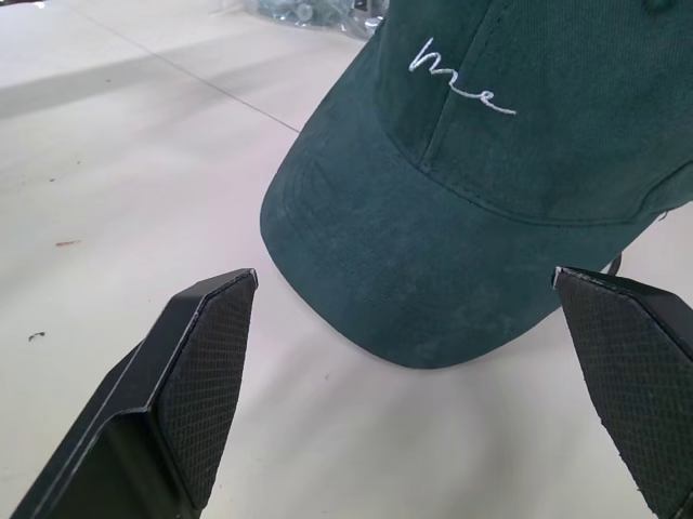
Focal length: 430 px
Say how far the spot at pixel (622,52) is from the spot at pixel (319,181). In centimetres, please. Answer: 11.7 cm
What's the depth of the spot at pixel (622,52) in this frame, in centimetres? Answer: 11.1 cm
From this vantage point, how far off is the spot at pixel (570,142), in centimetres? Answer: 12.6 cm
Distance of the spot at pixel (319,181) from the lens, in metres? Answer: 0.190 m
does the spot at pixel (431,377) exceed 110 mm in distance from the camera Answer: yep
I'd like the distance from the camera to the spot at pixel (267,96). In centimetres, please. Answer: 37.1 cm
